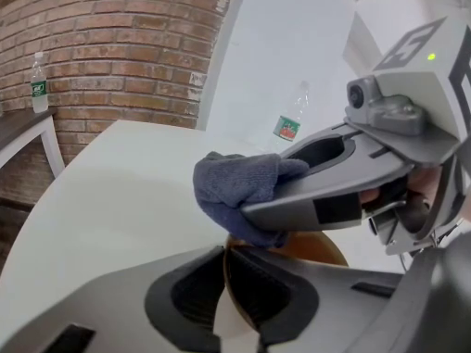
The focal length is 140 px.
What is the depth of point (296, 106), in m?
0.311
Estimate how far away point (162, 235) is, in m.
0.133
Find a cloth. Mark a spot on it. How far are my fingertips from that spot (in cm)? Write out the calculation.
Where the fingertips would meet: at (228, 242), depth ≈ 11.0 cm
Cloth: at (226, 182), depth ≈ 8.3 cm
Ahead = object depth - fingertip depth = 8.3 - 11.0 = -2.7 cm
Right of the fingertips ≈ -0.3 cm
Down from the fingertips ≈ -5.1 cm
Straight-line distance = sqrt(ahead^2 + right^2 + down^2) = sqrt((-2.7)^2 + (-0.3)^2 + (-5.1)^2) = 5.8 cm
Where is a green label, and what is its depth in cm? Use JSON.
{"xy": [286, 130], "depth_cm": 33.4}
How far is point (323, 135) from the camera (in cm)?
10.0
